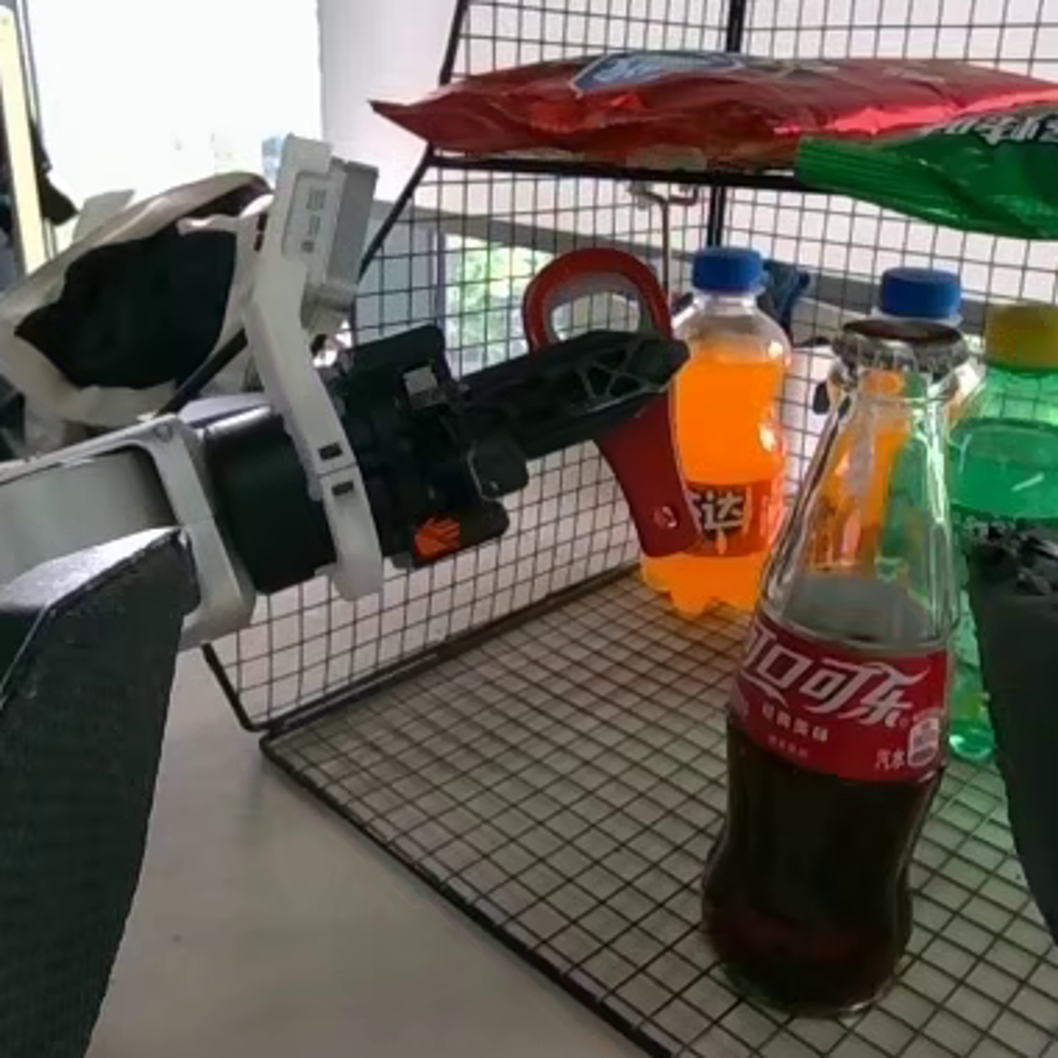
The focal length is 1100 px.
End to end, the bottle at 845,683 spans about 17.6 centimeters.
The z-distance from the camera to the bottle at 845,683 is 25.3 centimeters.
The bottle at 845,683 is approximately 4.7 centimeters in width.
